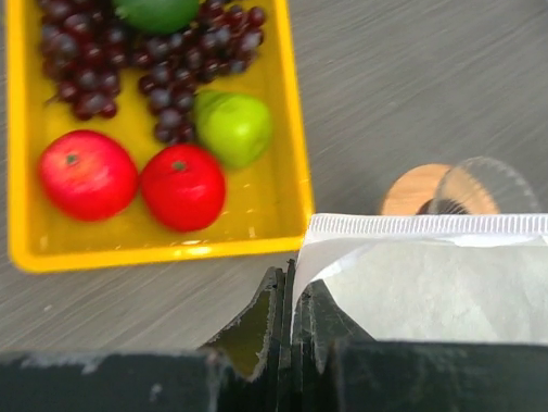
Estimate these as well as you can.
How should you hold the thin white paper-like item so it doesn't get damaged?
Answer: Gently, without crumpling or tearing it
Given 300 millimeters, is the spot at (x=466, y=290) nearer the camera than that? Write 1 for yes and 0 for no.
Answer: 1
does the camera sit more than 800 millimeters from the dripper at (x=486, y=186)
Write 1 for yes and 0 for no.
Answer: 0
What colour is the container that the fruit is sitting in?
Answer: Yellow
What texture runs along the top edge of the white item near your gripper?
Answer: Fine crimped ridges
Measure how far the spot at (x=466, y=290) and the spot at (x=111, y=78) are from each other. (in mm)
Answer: 367 millimeters
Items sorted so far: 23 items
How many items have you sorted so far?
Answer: I have sorted 23 items so far.
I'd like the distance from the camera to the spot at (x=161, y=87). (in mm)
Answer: 413 millimeters
